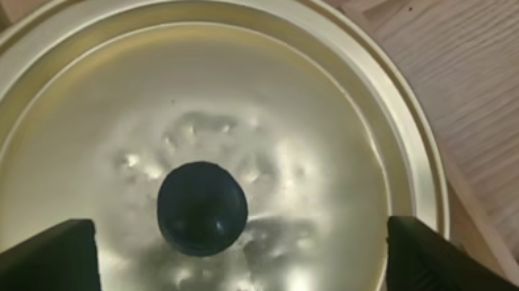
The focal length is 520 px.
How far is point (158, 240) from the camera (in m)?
0.16
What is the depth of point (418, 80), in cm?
26.4
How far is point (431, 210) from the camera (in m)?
0.18
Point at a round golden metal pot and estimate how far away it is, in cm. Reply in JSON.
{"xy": [148, 71], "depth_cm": 17.5}
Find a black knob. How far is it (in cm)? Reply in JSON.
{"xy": [203, 210], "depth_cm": 14.0}
